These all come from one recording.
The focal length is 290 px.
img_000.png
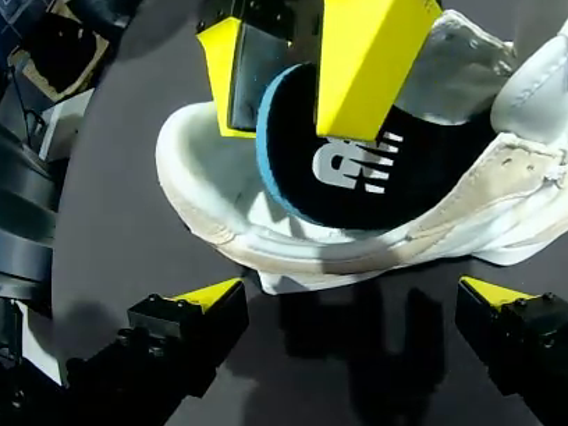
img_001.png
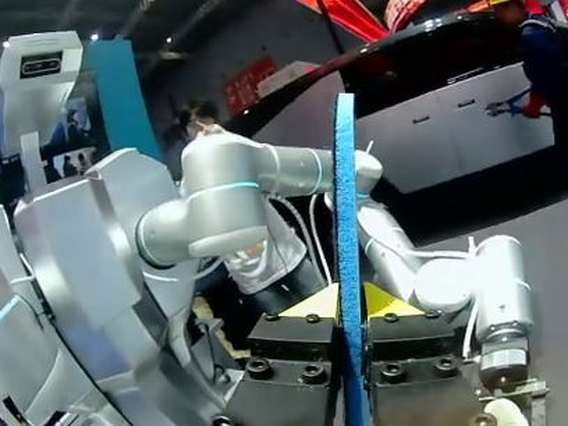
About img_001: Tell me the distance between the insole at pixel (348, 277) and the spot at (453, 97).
The distance of the insole at pixel (348, 277) from the spot at (453, 97) is about 2.55 m.
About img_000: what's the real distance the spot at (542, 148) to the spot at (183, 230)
Measured point to point, the spot at (542, 148) and the spot at (183, 230) are 0.22 m apart.
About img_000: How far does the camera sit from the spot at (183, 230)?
The estimated depth of the spot at (183, 230) from the camera is 0.22 m.
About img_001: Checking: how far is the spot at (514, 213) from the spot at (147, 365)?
Measured point to point, the spot at (514, 213) and the spot at (147, 365) are 2.66 m apart.
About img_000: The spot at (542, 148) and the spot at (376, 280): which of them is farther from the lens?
Of the spot at (542, 148) and the spot at (376, 280), the more distant from the viewpoint is the spot at (376, 280).
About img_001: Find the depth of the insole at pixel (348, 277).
Measured from the camera, the insole at pixel (348, 277) is 0.10 m away.
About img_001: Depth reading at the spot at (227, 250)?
From the look of it, the spot at (227, 250) is 0.46 m from the camera.
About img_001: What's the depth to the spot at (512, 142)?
The spot at (512, 142) lies at roughly 1.91 m from the camera.
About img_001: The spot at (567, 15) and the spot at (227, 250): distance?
The 3D distance between the spot at (567, 15) and the spot at (227, 250) comes to 7.31 m.
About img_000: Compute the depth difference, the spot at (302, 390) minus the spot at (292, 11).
Measured from the camera, the spot at (302, 390) sits behind the spot at (292, 11) by 0.08 m.
